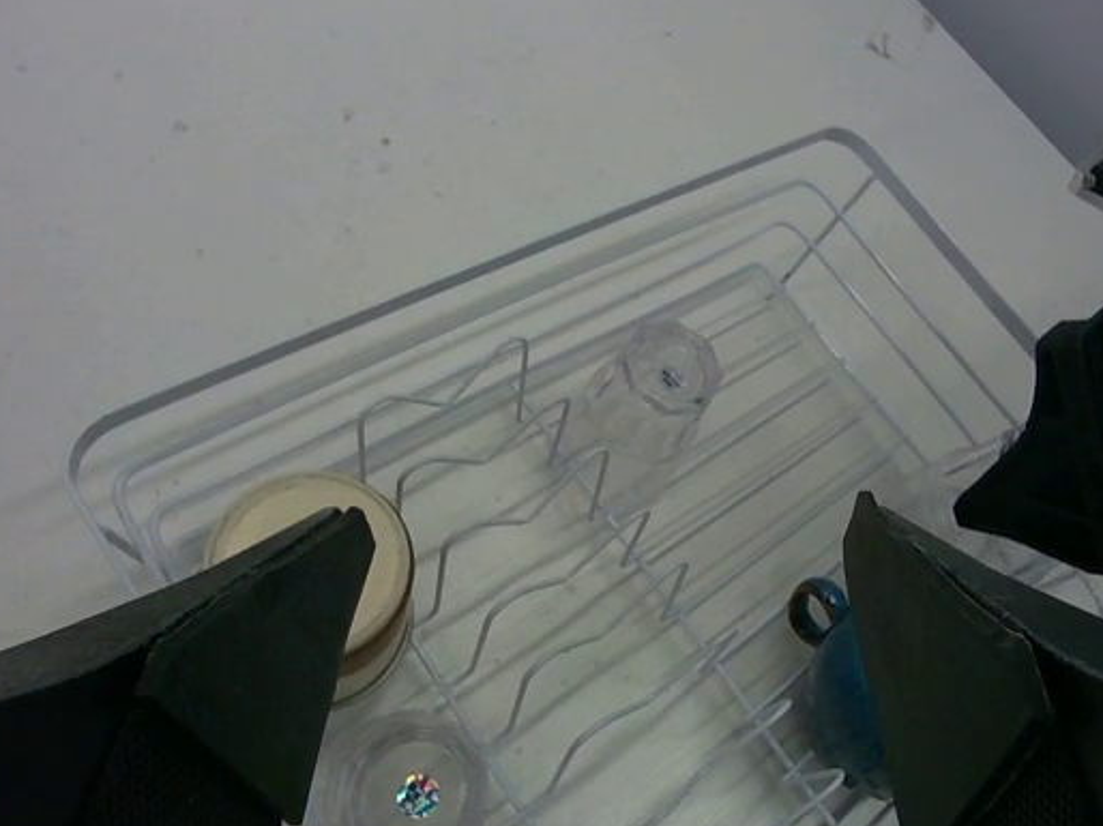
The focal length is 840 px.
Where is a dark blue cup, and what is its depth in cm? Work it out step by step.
Location: (835, 704)
Edges: (804, 583), (856, 787)
Apparent span = sqrt((856 - 804)^2 + (787 - 583)^2) = 211 px
Actual span ≈ 9.4 cm
Depth = focal length * actual span / apparent span = 840 * 9.4 / 211 = 37.4 cm
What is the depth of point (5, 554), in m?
0.339
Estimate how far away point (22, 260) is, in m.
0.395
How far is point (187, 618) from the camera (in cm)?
9.8
